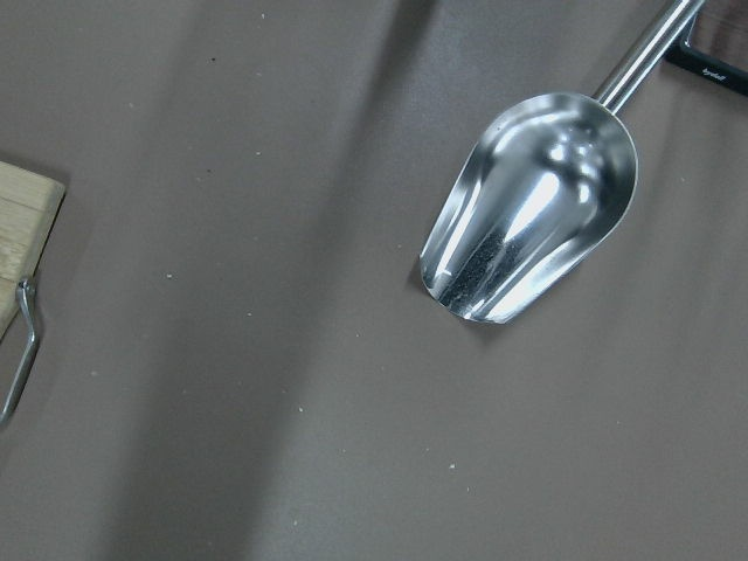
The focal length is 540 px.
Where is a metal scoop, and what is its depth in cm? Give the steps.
Position in the image: (544, 187)
Edges: (521, 102), (626, 207)
Span in the image = √((626 - 521)² + (207 - 102)²) = 148 px
True span ≈ 8.7 cm
Distance = focal length × true span / span in the image = 540 × 8.7 / 148 = 31.7 cm
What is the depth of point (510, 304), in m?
0.33
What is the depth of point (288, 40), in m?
0.35
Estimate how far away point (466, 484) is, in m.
0.34
